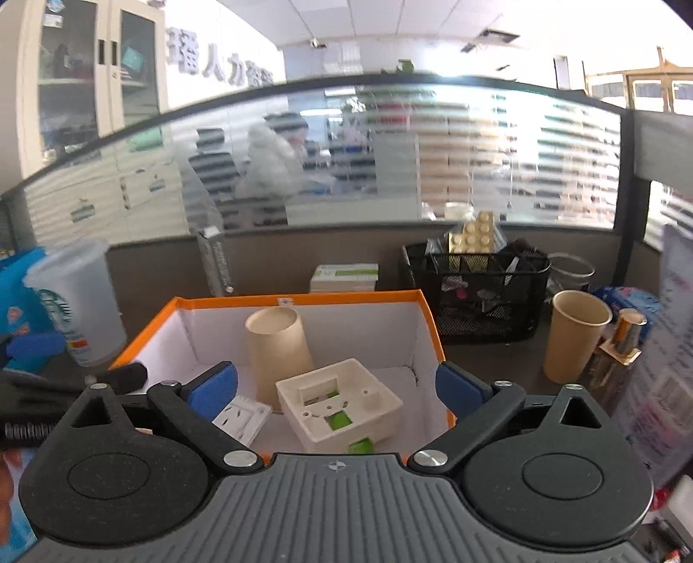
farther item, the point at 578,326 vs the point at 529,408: point at 578,326
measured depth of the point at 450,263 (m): 0.422
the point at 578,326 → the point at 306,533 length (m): 0.341
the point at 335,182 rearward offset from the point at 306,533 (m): 0.406
